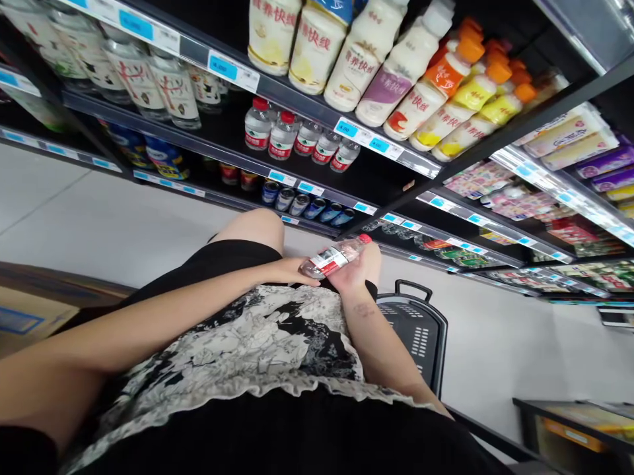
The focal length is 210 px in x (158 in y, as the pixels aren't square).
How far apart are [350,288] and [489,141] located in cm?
48.6

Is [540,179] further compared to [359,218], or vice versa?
[359,218]

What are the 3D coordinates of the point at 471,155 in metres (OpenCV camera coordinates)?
(0.333, -0.235, 0.396)

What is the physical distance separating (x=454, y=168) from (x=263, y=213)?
1.605 ft

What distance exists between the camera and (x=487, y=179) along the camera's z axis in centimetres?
50.7

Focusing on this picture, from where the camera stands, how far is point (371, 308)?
1.273 feet

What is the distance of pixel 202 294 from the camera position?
325 mm

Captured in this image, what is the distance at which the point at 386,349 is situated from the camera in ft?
1.113

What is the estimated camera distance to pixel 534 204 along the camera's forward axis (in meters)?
0.539

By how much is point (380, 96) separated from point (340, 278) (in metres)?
0.468

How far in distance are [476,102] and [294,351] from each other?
0.573 meters

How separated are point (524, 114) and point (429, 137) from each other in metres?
0.160

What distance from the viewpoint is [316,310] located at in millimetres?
372

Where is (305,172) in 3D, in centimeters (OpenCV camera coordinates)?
(-4.9, -45.4, 113.0)

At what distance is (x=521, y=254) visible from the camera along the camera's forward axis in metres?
0.927

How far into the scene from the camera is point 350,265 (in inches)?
18.56

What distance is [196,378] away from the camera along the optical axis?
235mm

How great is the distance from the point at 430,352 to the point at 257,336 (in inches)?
29.89

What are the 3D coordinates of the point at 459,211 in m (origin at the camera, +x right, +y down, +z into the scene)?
(0.451, -0.110, 0.594)
